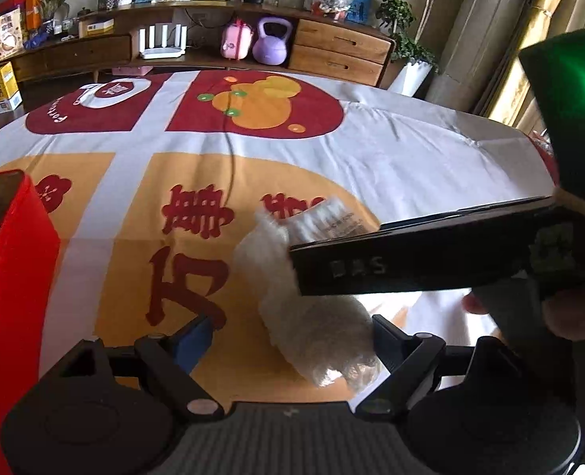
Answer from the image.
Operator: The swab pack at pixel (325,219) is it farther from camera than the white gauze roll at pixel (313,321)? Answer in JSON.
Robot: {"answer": true}
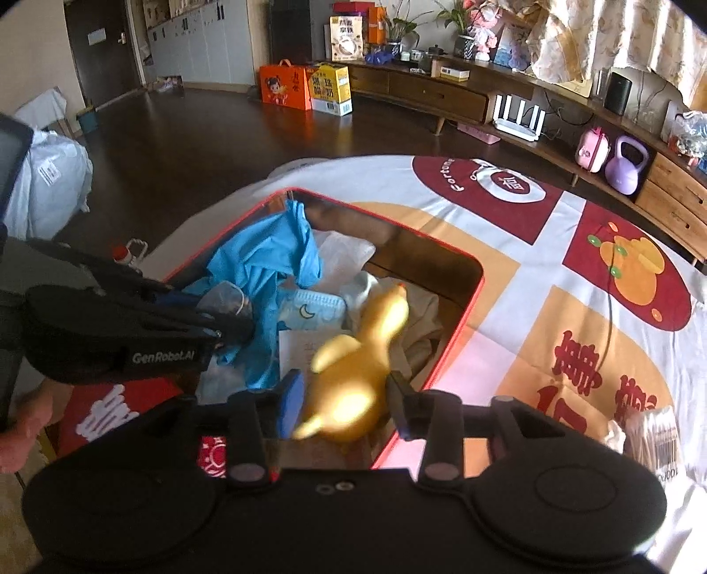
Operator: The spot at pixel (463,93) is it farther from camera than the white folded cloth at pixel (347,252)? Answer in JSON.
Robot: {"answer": true}
